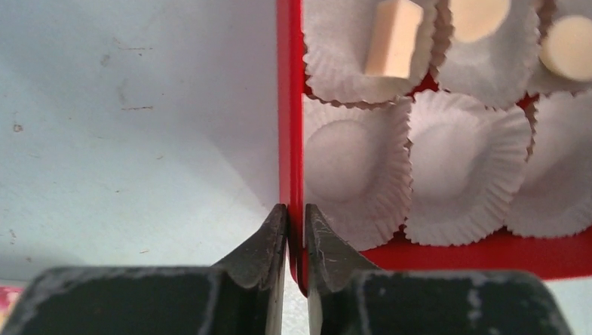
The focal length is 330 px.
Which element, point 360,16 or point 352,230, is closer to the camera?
point 360,16

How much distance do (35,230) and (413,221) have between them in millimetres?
205

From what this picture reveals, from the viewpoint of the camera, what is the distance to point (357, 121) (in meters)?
0.175

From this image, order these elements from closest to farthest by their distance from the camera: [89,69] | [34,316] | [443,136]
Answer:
[34,316], [89,69], [443,136]

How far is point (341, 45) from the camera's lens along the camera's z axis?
16.1cm

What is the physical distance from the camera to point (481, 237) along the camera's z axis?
0.607 ft

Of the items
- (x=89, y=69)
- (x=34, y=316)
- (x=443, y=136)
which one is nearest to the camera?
(x=34, y=316)

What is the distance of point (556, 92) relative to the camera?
17.6cm

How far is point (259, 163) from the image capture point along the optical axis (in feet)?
0.586

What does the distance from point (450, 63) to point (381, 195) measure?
0.078 metres

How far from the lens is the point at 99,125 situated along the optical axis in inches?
6.43

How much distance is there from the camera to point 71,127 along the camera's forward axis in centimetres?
16.2

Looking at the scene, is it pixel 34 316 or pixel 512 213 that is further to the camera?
pixel 512 213

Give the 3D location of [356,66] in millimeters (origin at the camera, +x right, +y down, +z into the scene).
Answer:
(31, -52, 165)

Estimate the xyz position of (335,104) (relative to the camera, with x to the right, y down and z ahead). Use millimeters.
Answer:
(21, -33, 169)

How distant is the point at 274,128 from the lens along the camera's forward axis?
17.5 centimetres

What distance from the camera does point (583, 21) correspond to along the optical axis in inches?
6.49

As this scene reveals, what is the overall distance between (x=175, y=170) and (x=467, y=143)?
0.535 feet

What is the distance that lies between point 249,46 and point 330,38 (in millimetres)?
41

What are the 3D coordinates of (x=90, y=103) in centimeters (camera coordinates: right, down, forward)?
(-10.1, -3.1, 16.0)

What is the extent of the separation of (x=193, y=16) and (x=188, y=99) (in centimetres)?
4.0
